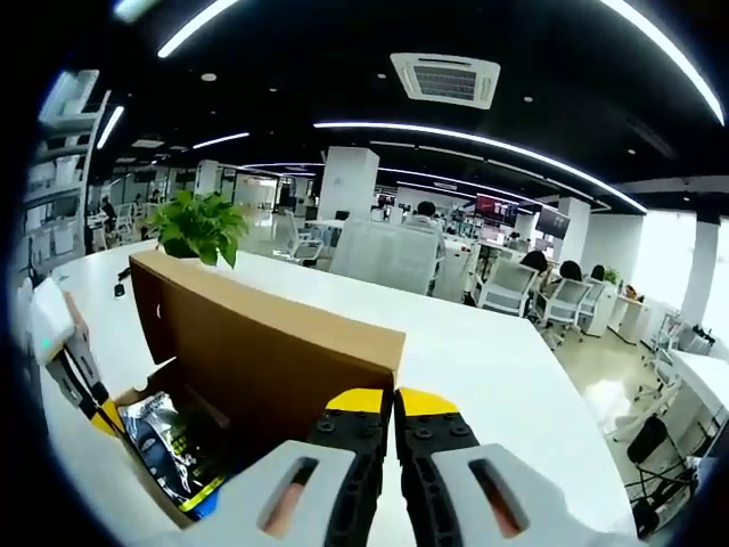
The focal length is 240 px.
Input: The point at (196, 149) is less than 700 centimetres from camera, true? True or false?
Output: True
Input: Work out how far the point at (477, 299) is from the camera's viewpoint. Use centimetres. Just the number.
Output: 223.3
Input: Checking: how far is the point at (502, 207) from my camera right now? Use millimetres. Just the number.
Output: 2816
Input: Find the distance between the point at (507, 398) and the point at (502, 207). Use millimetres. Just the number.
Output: 2990
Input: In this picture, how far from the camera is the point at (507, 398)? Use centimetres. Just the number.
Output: 41.2
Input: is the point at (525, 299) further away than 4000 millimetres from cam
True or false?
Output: False
